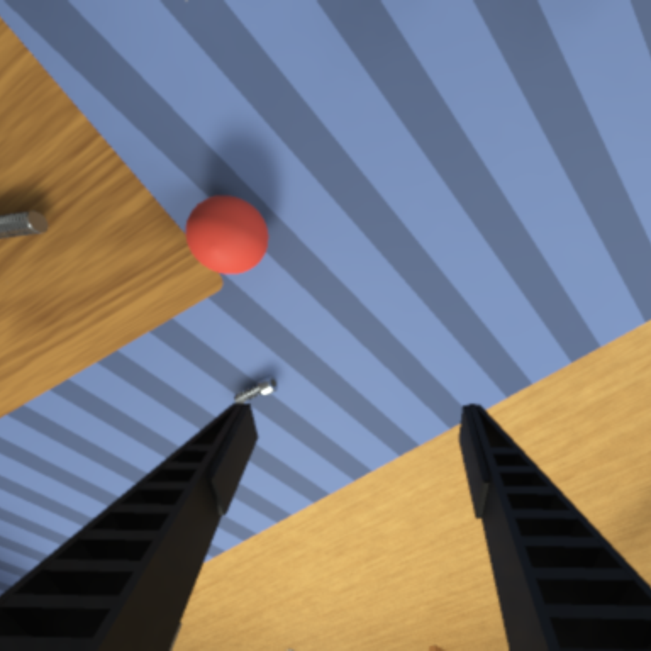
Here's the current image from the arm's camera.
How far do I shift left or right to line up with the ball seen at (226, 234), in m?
Maybe 0.067 m left.

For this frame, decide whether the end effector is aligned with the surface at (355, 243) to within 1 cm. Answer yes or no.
no

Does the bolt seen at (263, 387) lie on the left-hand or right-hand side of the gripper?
Left, no doubt.

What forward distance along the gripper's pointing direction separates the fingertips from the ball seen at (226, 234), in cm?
8.5 cm along the approach axis.

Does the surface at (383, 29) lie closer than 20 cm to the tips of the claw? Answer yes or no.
yes

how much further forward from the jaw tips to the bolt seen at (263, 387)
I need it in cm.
11.5 cm or so.

